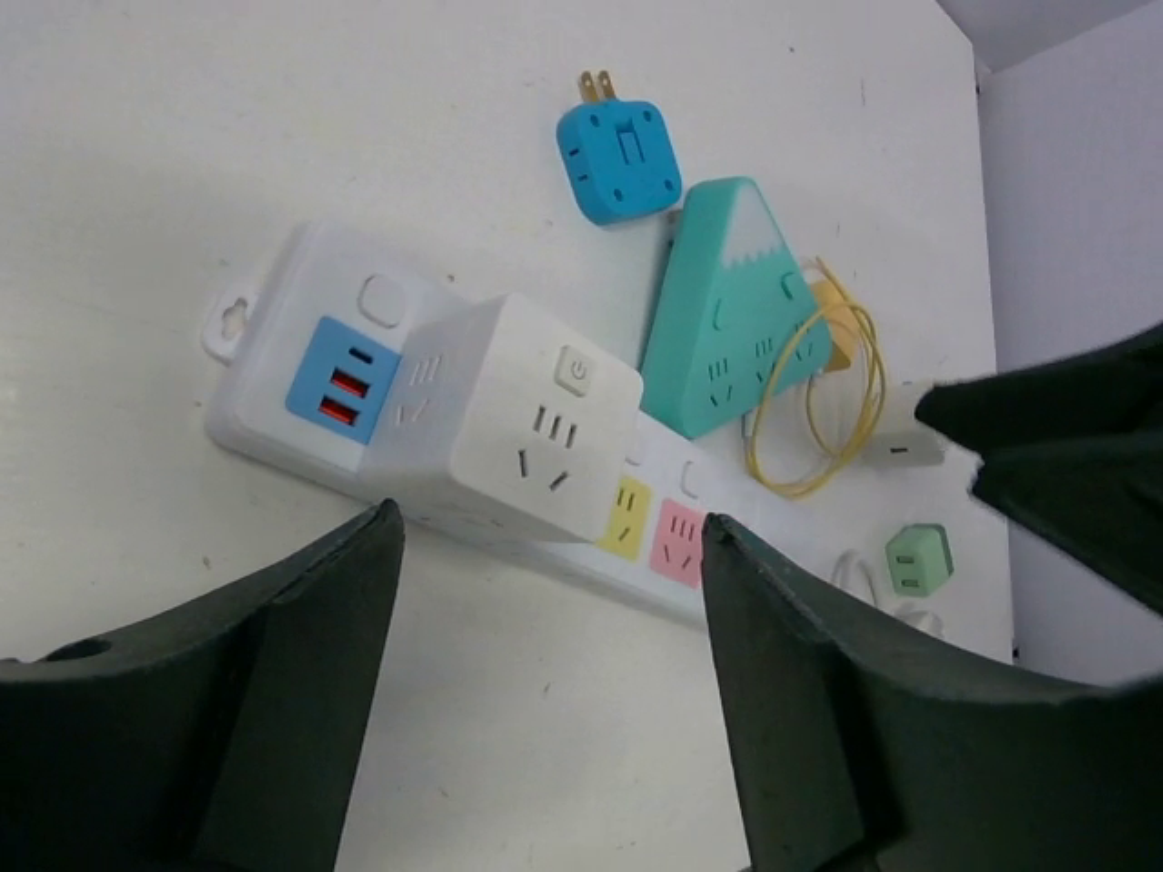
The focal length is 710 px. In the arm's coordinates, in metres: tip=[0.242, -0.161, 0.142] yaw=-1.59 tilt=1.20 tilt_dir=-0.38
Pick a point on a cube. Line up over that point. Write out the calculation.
Cube: at (518, 427)
Going straight down, the gripper lands at: (308, 537)
Offset right in the image ≈ 0.021 m
Offset up in the image ≈ 0.029 m
Image right, in the arm's axes = (cos(yaw), sin(yaw)) = (cos(-1.59), sin(-1.59)) = (-0.019, -1.000)
Image up, in the arm's axes = (-sin(yaw), cos(yaw)) = (1.000, -0.019)
Move = offset right × image right + offset up × image up = 0.021 × (-0.019, -1.000) + 0.029 × (1.000, -0.019) = (0.029, -0.022) m
Goal = tip + move = (0.242, -0.161) + (0.029, -0.022) = (0.271, -0.183) m
Distance to move = √(0.029² + (-0.022)²) = 0.036 m
Lined up to begin with (within 0.02 m)? 0.036 ≥ 0.02, so no
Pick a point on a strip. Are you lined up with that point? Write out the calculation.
Strip: at (291, 391)
Going straight down, the gripper lands at: (308, 537)
Offset right in the image ≈ -0.021 m
Offset up in the image ≈ 0.044 m
Image right, in the arm's axes = (cos(yaw), sin(yaw)) = (cos(-1.59), sin(-1.59)) = (-0.019, -1.000)
Image up, in the arm's axes = (-sin(yaw), cos(yaw)) = (1.000, -0.019)
Move = offset right × image right + offset up × image up = -0.021 × (-0.019, -1.000) + 0.044 × (1.000, -0.019) = (0.044, 0.020) m
Goal = tip + move = (0.242, -0.161) + (0.044, 0.020) = (0.286, -0.141) m
Distance to move = √(0.044² + 0.020²) = 0.048 m
Lined up (within 0.02 m)? 0.048 ≥ 0.02, so no
